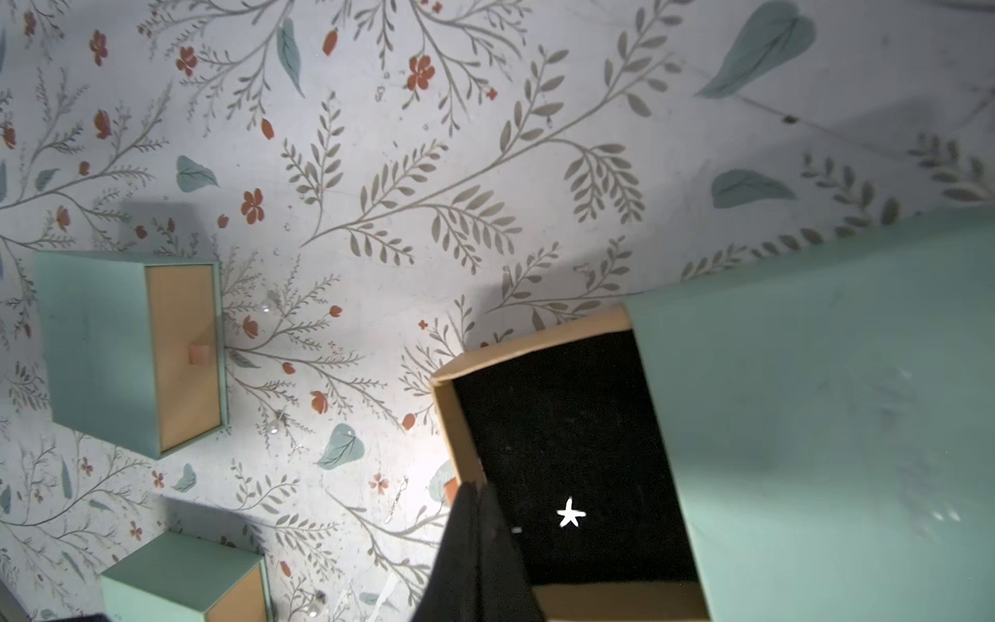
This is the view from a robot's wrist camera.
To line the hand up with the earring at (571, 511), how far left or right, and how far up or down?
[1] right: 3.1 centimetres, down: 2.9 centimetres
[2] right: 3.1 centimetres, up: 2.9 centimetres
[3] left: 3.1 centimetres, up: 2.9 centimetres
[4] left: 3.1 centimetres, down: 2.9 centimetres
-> 1
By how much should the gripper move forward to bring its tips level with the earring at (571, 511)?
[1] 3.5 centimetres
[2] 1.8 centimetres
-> 2
